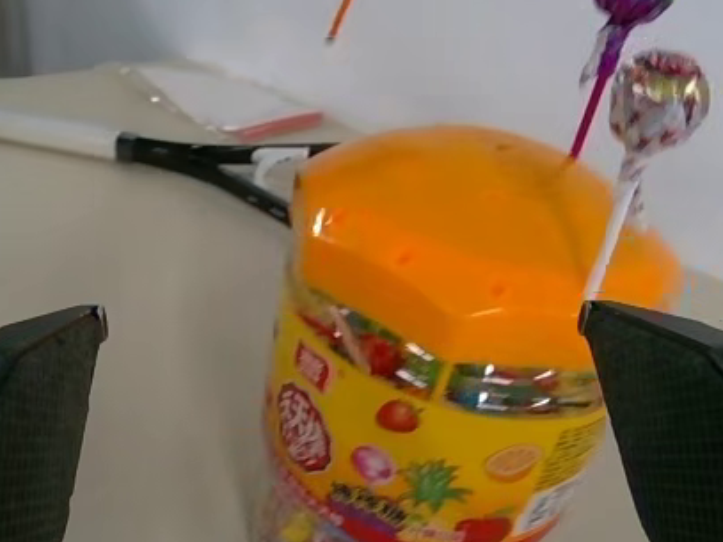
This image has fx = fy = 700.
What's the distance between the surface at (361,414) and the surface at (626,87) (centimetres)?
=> 12.9 centimetres
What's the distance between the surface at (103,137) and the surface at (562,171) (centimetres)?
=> 51.6 centimetres
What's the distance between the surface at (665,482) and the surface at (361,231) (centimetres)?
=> 14.9 centimetres
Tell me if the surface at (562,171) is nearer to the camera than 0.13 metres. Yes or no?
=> No
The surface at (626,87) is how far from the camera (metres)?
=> 0.188 metres
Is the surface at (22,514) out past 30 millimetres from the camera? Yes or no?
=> Yes
